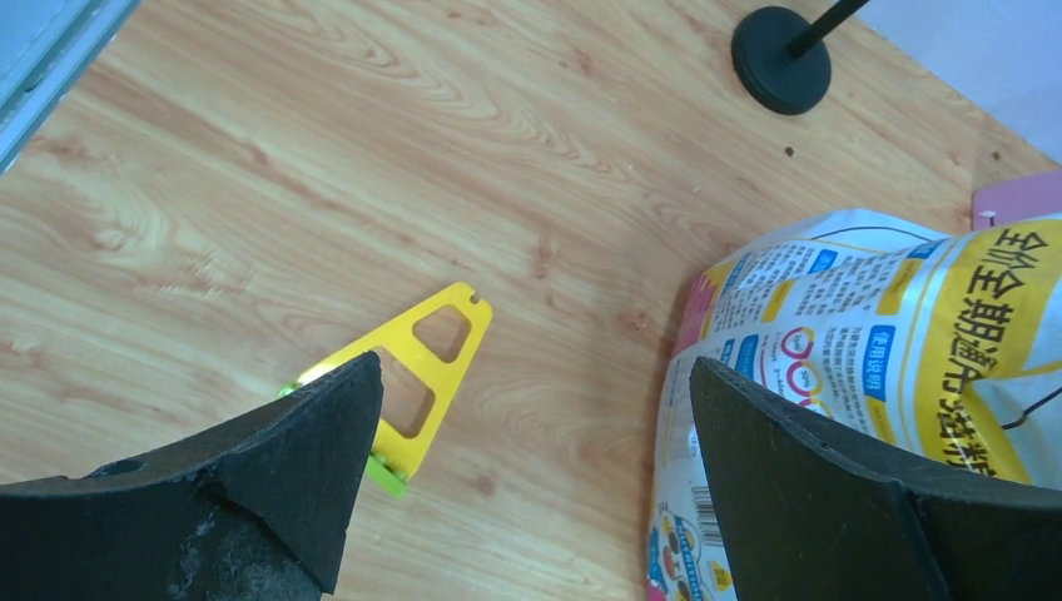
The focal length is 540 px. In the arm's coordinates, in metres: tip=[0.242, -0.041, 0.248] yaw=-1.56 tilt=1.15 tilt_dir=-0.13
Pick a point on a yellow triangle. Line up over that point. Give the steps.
Yellow triangle: at (426, 369)
Spot straight below the gripper: (431, 407)
Gap right in the picture ≈ -0.005 m
Gap up in the picture ≈ 0.024 m
Picture right, in the arm's axes = (cos(yaw), sin(yaw)) = (cos(-1.56), sin(-1.56)) = (0.011, -1.000)
Picture up, in the arm's axes = (-sin(yaw), cos(yaw)) = (1.000, 0.011)
Move = gap right * picture right + gap up * picture up = -0.005 * (0.011, -1.000) + 0.024 * (1.000, 0.011) = (0.024, 0.005) m
Target = tip + move = (0.242, -0.041) + (0.024, 0.005) = (0.266, -0.036) m
Length of the move = sqrt(0.024^2 + 0.005^2) = 0.025 m
Lined up already (within 0.02 m)? 0.025 >= 0.02, so no
